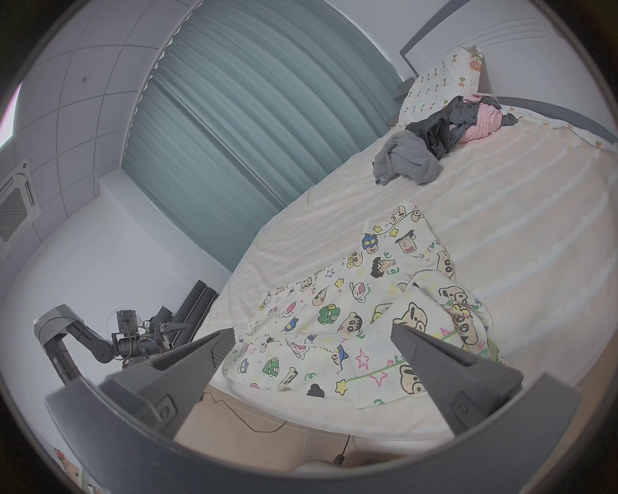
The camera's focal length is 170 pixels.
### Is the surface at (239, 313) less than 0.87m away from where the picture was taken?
yes

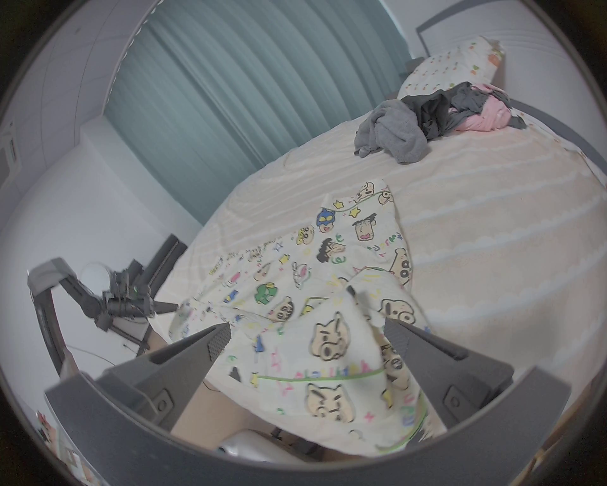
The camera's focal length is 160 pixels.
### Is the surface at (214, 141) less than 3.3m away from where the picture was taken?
yes

